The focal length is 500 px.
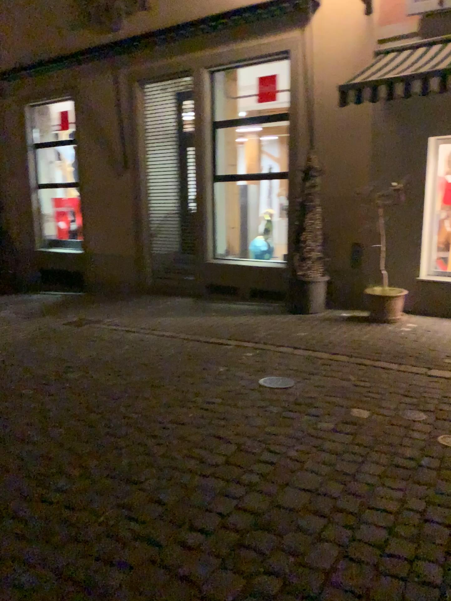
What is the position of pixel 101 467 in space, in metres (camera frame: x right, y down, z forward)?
(-0.68, 0.95, 2.71)

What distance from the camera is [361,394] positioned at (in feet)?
12.7

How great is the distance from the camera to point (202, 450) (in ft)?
9.56

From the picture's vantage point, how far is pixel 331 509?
2324mm

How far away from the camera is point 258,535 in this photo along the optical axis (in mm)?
2129

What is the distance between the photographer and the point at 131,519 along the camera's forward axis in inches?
88.3

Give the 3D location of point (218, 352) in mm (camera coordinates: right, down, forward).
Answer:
(-60, 578, 4914)

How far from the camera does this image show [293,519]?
2246mm

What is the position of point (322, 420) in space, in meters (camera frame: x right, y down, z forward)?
(0.66, 0.86, 3.37)

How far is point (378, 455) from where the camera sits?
9.47ft

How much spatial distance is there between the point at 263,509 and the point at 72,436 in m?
1.39

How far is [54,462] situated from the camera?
2775 mm

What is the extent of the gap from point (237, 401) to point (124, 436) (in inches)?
37.4

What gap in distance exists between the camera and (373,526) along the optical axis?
86.8 inches

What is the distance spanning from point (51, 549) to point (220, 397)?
6.31ft

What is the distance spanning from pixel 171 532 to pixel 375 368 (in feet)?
9.37
